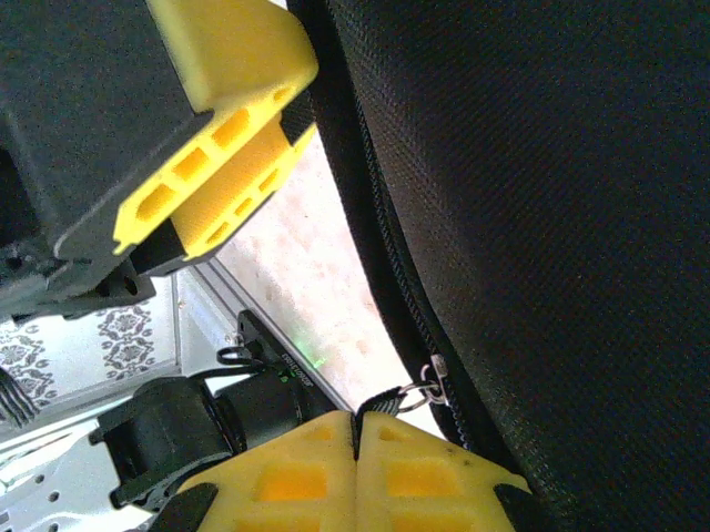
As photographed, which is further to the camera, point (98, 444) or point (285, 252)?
point (285, 252)

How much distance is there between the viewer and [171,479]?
291mm

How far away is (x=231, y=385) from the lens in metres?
0.37

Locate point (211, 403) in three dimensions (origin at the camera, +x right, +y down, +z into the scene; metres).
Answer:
(-0.115, 0.106, 0.346)

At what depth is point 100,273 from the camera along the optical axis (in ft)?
0.31

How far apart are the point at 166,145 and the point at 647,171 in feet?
0.29

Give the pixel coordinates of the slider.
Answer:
(435, 375)

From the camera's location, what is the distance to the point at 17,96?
74 mm

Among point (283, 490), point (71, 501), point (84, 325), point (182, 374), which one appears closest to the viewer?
point (283, 490)

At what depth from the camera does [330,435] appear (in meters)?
0.08

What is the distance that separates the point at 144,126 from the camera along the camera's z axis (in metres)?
0.07

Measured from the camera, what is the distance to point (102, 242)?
0.09m

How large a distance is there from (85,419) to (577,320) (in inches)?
28.35

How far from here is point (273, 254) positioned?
37.8 centimetres

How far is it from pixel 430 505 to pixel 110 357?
687 mm

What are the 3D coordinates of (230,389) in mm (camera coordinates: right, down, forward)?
(-105, 99, 364)

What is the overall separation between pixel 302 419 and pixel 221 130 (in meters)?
0.32

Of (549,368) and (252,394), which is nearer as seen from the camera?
(549,368)
